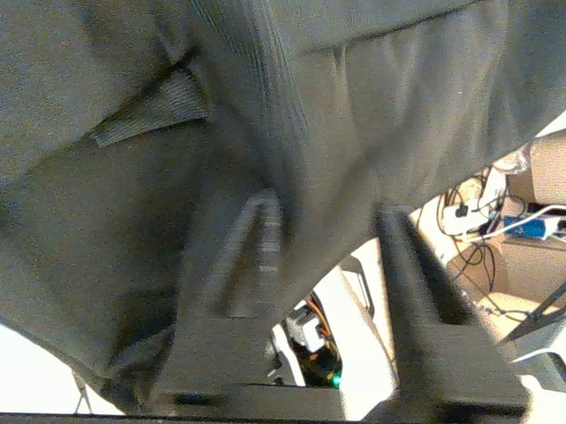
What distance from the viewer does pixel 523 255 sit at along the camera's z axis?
122.9 centimetres

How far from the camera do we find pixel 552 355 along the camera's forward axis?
0.289m

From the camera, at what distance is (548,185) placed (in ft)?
3.811

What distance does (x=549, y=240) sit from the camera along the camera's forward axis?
119.1 cm

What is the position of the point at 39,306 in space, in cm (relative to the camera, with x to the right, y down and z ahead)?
(-10.9, 4.2, 17.3)

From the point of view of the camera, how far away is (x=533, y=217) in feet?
4.057

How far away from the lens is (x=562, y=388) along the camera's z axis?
28.5 centimetres

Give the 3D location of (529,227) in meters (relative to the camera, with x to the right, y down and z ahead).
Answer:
(0.827, 0.050, 1.250)

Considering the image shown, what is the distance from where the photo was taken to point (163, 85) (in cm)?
18.2

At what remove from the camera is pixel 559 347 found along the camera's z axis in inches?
11.53

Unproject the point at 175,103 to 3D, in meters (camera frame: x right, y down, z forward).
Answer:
(-0.052, -0.053, 0.190)

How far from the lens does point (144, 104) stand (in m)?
0.186
